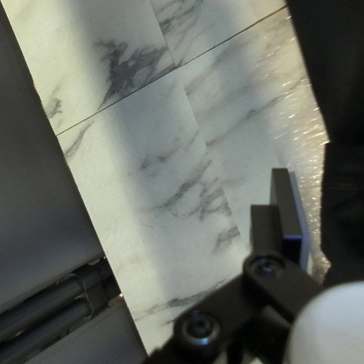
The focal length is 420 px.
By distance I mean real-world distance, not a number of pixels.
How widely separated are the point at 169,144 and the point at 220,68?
7.7cm

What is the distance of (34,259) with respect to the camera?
39.4cm

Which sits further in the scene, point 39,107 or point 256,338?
point 39,107

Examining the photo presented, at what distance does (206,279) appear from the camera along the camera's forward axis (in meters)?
0.360

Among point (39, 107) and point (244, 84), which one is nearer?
point (244, 84)

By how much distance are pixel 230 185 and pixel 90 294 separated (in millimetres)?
189

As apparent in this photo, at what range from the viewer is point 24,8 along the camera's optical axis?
40.1cm

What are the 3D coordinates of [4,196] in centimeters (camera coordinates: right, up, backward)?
(-15.4, -1.3, -39.4)

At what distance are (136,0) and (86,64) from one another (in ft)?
0.247

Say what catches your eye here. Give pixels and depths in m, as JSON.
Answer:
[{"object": "shirt", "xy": [358, 202], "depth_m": 0.223}]

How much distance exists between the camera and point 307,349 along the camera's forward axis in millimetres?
66

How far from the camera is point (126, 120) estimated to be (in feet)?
1.203

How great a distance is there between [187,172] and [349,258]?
0.513 ft

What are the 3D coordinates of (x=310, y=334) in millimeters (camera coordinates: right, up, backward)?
(21, -25, -68)

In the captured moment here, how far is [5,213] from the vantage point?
389 mm

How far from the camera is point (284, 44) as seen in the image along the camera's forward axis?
0.273m

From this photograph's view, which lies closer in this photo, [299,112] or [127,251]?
[299,112]

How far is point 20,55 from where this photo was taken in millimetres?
437
